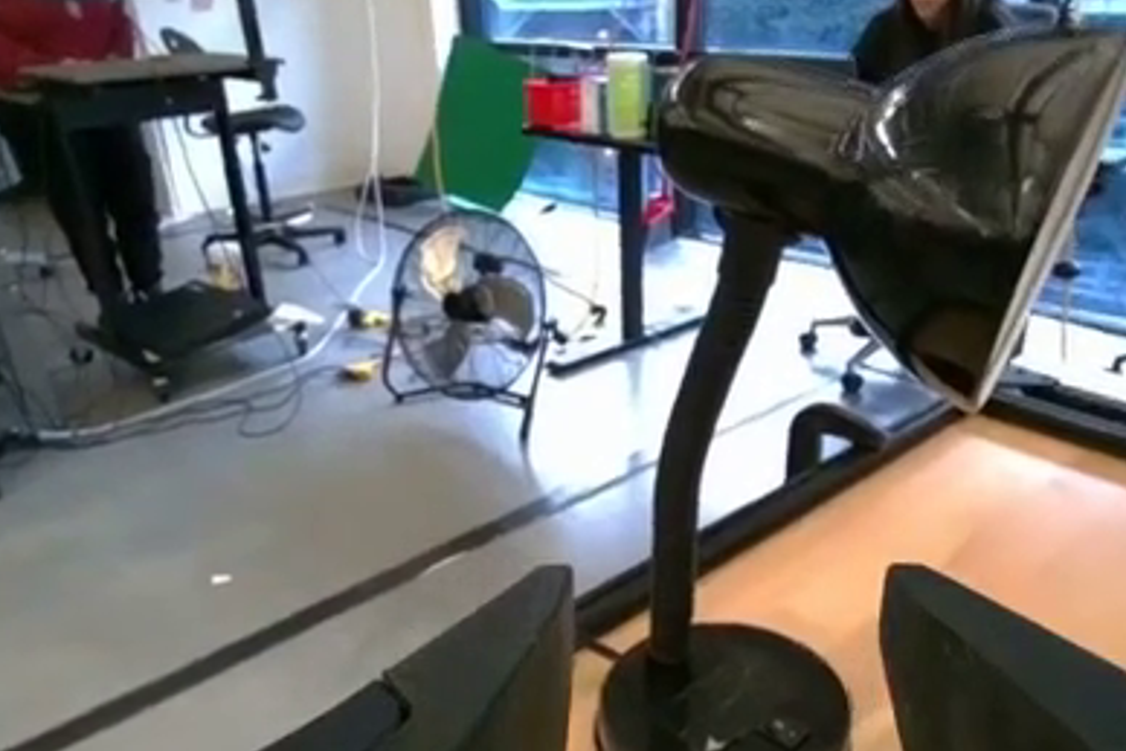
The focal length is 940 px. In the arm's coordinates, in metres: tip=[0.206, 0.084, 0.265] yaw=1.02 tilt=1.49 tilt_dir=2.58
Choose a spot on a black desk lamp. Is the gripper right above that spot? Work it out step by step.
Black desk lamp: at (848, 187)
Spot straight below the gripper: below the picture
Offset right in the picture ~ 0.068 m
Offset up in the picture ~ 0.243 m
Picture right, in the arm's axes = (cos(yaw), sin(yaw)) = (cos(1.02), sin(1.02)) = (0.523, 0.852)
Picture up, in the arm's axes = (-sin(yaw), cos(yaw)) = (-0.852, 0.523)
Move = offset right * picture right + offset up * picture up = 0.068 * (0.523, 0.852) + 0.243 * (-0.852, 0.523) = (-0.171, 0.185) m
New position = tip + move = (0.206, 0.084) + (-0.171, 0.185) = (0.035, 0.269) m
Length of the move = sqrt((-0.171)**2 + 0.185**2) = 0.252 m
Lined up (within 0.02 m)? 0.252 >= 0.02, so no
